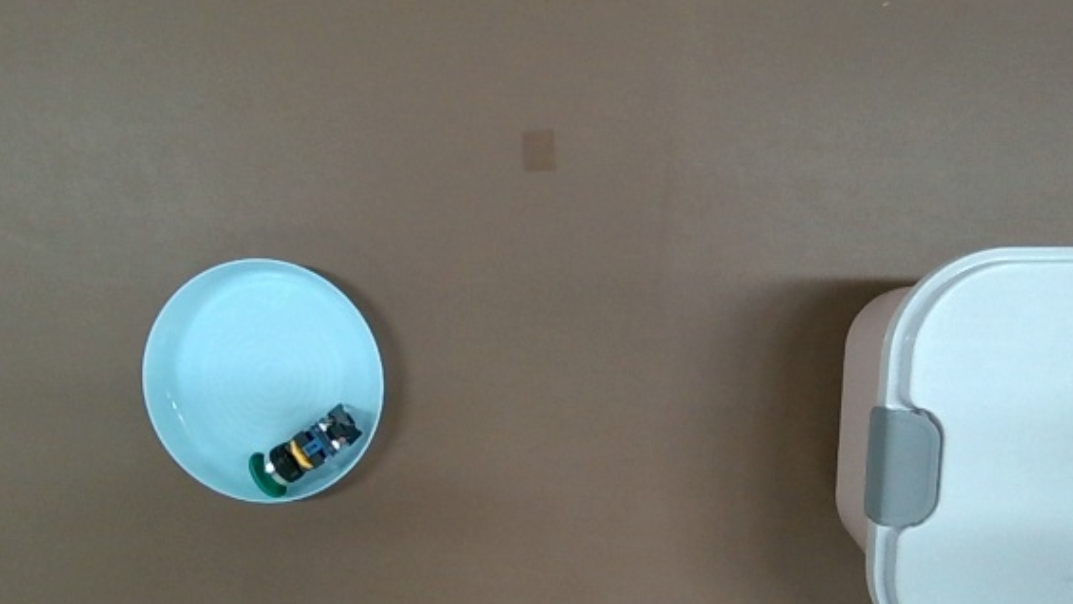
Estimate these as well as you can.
Compute the depth of the light-blue plate in camera coordinates.
Options: 158 millimeters | 561 millimeters | 368 millimeters | 241 millimeters
561 millimeters

the light-blue plate how wide
Options: 402 millimeters | 183 millimeters
183 millimeters

